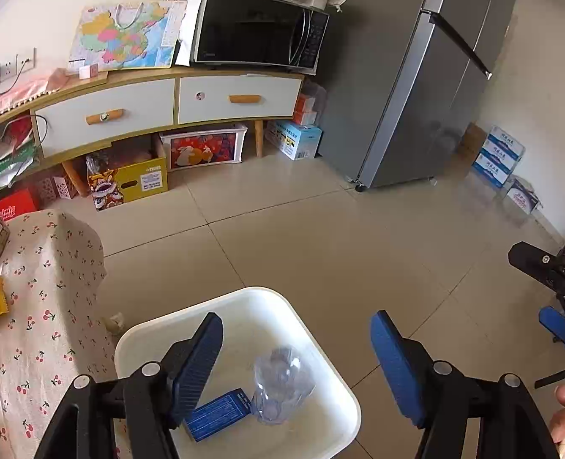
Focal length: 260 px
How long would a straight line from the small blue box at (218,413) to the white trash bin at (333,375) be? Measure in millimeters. 238 mm
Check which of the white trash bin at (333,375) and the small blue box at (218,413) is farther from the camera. The small blue box
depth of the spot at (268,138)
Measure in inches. 49.4 in
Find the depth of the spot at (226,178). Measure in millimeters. 957 mm
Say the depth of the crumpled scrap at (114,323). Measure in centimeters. 44.5 cm
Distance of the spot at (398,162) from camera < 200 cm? Yes
